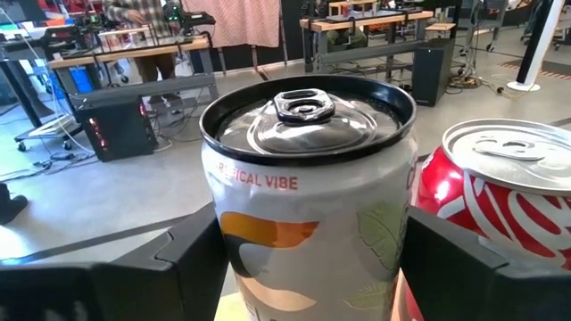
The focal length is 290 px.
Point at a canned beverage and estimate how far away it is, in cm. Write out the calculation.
Position in the image: (310, 145)
Edge pixels: (213, 198), (409, 198)
Size in the image = 409 - 213 = 196 px
True size ~ 5.1 cm
Distance from the camera = focal length * true size / size in the image = 290 * 5.1 / 196 = 7.5 cm
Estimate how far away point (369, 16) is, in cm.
297.5
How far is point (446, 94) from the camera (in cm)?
328.4
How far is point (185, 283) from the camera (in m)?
0.064
